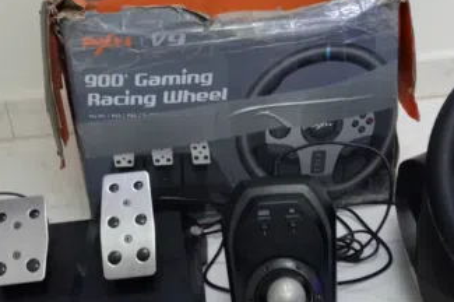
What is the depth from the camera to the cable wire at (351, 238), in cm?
92.8
